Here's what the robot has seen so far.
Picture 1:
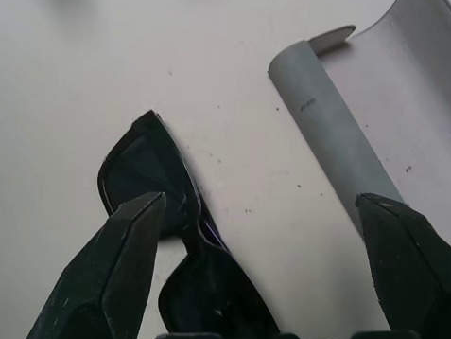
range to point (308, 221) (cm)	21
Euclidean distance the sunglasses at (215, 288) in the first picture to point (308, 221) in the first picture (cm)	6
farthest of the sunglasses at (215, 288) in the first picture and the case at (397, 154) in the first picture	case
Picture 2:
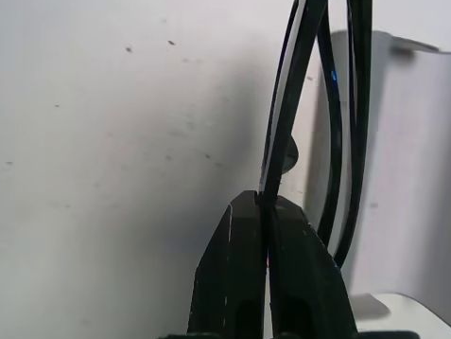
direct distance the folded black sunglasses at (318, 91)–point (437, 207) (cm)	10
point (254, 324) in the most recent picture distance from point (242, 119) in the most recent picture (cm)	12
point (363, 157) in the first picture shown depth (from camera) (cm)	19
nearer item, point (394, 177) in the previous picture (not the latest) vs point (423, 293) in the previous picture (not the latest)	point (423, 293) in the previous picture (not the latest)
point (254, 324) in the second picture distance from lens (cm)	7
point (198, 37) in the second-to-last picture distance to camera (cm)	23
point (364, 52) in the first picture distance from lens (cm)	23
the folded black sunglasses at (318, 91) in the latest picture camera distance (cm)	19
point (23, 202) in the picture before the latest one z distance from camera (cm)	20
